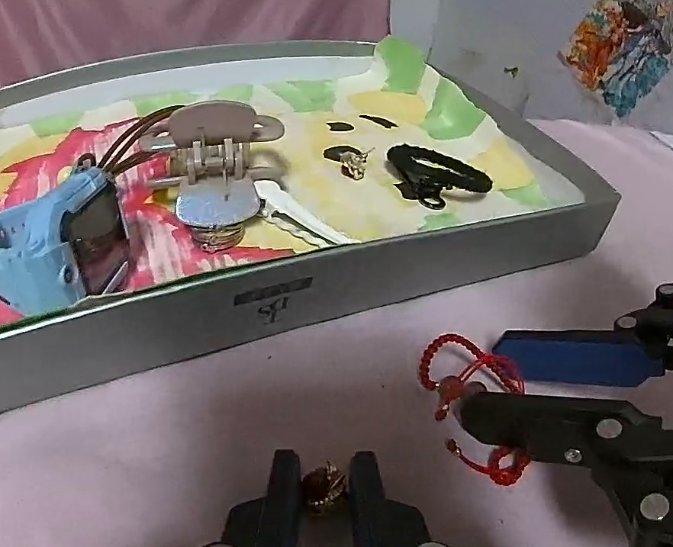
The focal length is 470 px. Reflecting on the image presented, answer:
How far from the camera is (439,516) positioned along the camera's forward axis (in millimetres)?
116

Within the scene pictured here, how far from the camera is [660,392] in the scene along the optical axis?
6.40 inches

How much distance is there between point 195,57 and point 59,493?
0.991 ft

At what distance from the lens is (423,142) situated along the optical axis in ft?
0.924

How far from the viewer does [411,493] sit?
12.0cm

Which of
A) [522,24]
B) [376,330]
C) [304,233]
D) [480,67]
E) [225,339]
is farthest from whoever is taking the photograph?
[480,67]

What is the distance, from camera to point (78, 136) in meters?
0.251

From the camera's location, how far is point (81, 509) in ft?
0.332

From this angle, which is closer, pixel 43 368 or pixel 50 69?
pixel 43 368

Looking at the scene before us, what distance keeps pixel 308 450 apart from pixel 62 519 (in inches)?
2.90

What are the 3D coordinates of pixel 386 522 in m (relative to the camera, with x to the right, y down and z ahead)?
(0.010, 0.048, 0.082)

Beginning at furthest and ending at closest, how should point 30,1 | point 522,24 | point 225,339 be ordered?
1. point 522,24
2. point 30,1
3. point 225,339

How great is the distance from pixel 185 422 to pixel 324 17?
4.422 ft

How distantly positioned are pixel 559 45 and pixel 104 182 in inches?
48.32

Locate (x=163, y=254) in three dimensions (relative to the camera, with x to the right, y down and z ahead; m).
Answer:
(-0.067, -0.009, 0.175)

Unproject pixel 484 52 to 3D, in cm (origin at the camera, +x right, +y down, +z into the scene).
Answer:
(44.1, -68.4, 126.5)

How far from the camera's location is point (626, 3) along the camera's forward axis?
2.607 feet

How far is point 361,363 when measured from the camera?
152 mm

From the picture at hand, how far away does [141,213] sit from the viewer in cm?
19.5

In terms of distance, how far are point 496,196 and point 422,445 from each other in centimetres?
15.4

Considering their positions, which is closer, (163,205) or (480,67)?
(163,205)

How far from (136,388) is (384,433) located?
3.04 inches

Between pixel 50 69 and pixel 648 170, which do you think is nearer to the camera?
pixel 648 170
